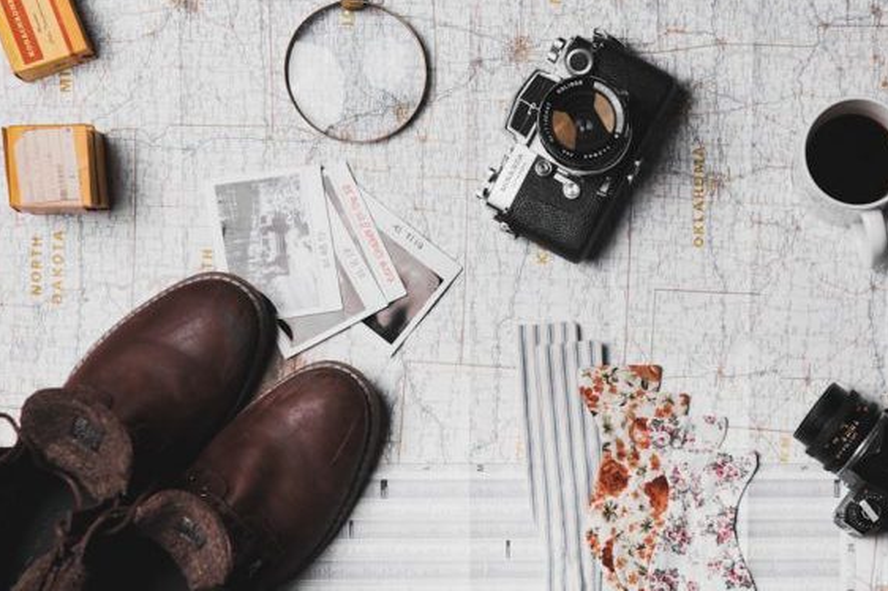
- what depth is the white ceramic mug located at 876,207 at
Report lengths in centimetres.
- 94.7 cm from the camera.
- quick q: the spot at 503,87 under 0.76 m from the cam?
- No
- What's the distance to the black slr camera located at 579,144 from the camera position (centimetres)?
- Looks like 97.1 cm.
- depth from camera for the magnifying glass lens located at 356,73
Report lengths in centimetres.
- The camera is 103.7 cm from the magnifying glass lens located at 356,73.
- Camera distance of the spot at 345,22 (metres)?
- The camera is 1.042 m from the spot at 345,22.
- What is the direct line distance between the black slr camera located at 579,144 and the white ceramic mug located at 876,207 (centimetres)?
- 20.2 cm or so.
